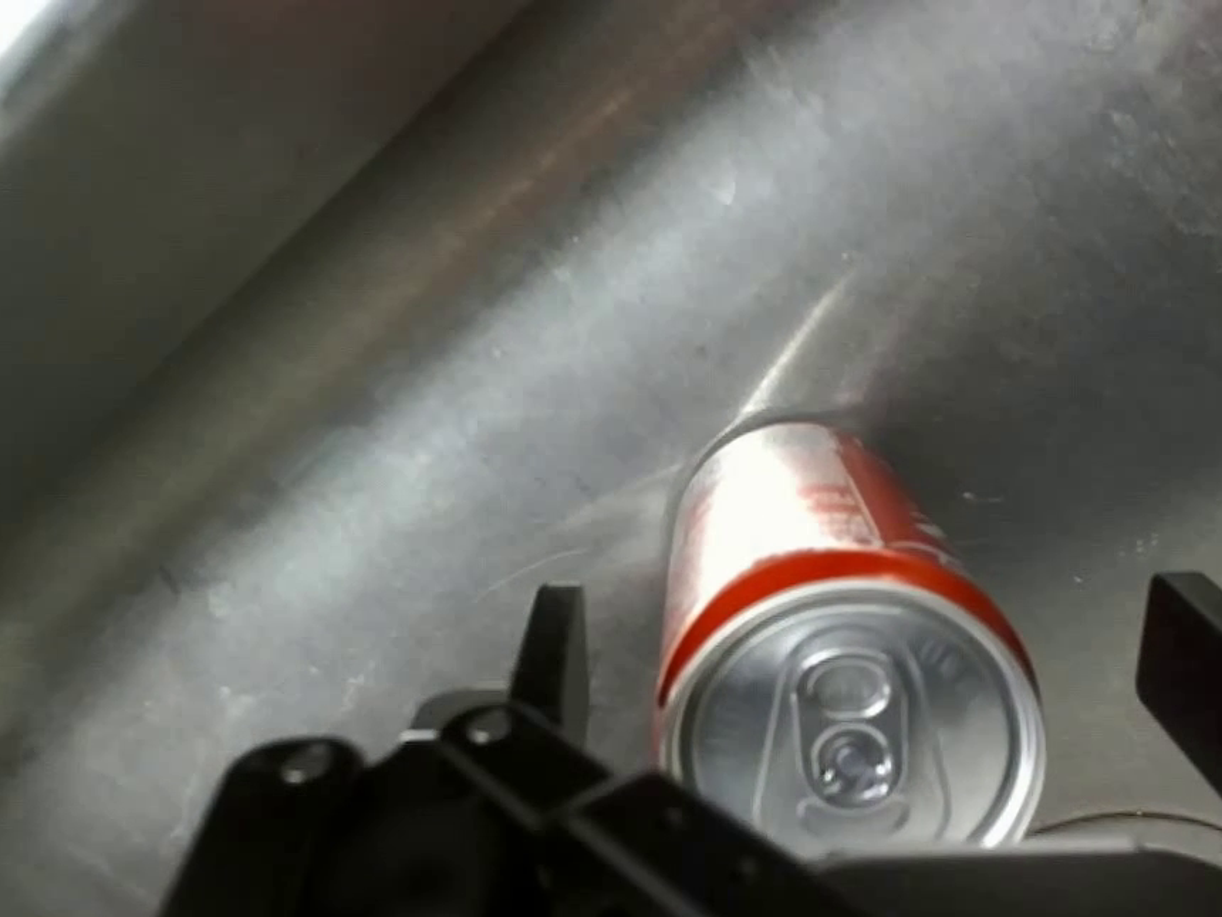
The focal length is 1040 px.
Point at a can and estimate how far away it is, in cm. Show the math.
Pixel: (851, 640)
Edge pixels: (663, 645), (1010, 625)
Size in pixels = sqrt((1010 - 663)^2 + (645 - 625)^2) = 348 px
Actual size: about 4.9 cm
Depth = focal length * actual size / size in pixels = 1040 * 4.9 / 348 = 14.6 cm
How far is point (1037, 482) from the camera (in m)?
0.232
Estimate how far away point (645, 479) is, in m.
0.235
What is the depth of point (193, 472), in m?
0.235
